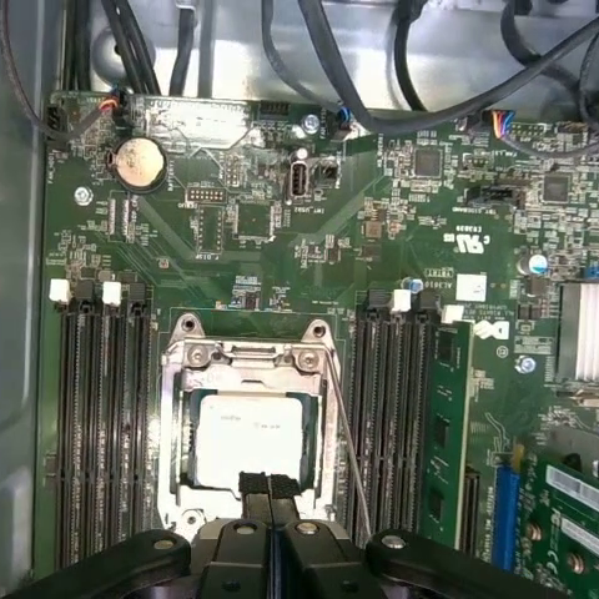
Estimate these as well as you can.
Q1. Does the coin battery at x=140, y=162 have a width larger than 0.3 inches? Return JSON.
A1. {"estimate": true}

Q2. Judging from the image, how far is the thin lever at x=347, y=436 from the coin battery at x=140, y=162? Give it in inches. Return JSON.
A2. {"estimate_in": 5.8}

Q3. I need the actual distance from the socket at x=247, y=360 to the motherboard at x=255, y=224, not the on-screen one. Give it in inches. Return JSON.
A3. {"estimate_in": 2.3}

